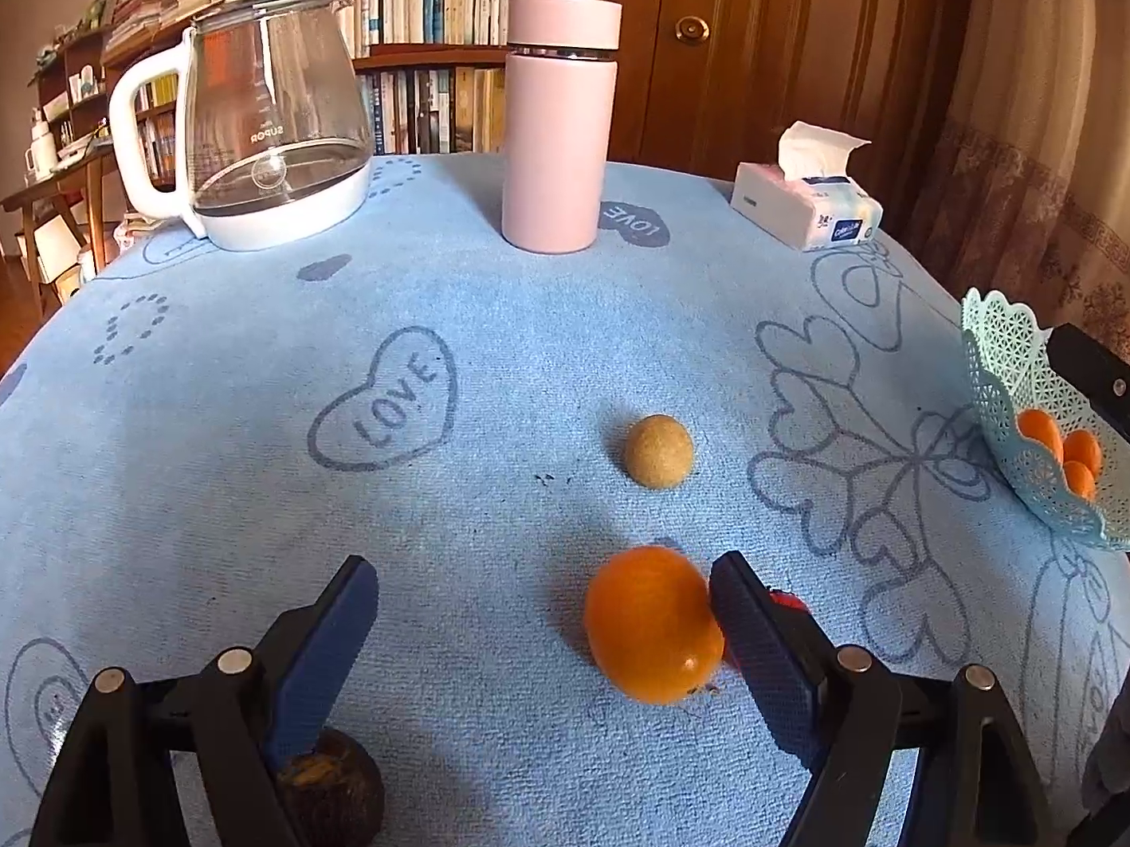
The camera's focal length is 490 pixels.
<question>Suppose a pointer is wrongly resting on the small tan round fruit near (659,445) instead of the white handle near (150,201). To fix it, should it slide right or left in the picture?</question>
<answer>Left.</answer>
<question>If the white handle gets picked up only if it is not farther from the camera than the round orange citrus fruit near (655,637), does the white handle get picked up?</question>
<answer>No.</answer>
<question>After a vertical flip (top swapped with bottom), which half of the image would the white handle be in, right or left?</question>
<answer>Left.</answer>
<question>Suppose a depth sensor read the small tan round fruit near (659,445) as exactly as far away as the round orange citrus fruit near (655,637), and the reading for the round orange citrus fruit near (655,637) was accurate. Was the reading for the small tan round fruit near (659,445) too high or too low?</question>
<answer>Too low.</answer>
